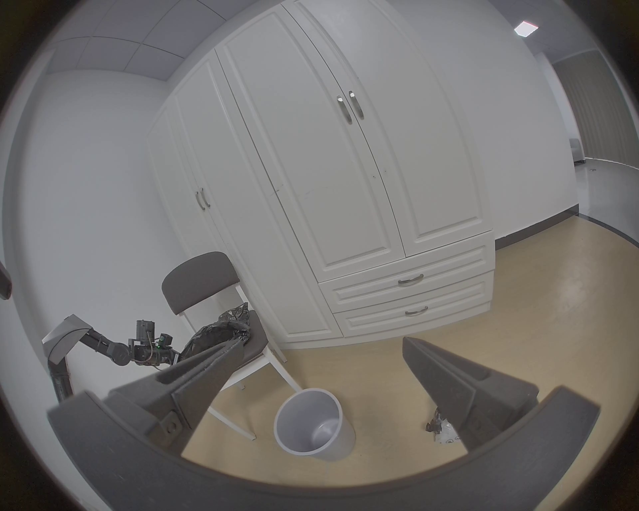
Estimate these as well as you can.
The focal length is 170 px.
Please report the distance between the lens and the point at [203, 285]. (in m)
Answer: 0.740m.
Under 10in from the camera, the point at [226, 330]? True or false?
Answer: False.
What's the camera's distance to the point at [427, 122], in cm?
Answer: 44.2cm.
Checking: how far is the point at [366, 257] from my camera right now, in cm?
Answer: 69.0cm.
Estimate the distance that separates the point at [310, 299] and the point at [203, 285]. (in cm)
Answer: 53.9cm.
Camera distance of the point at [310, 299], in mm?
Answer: 840mm.
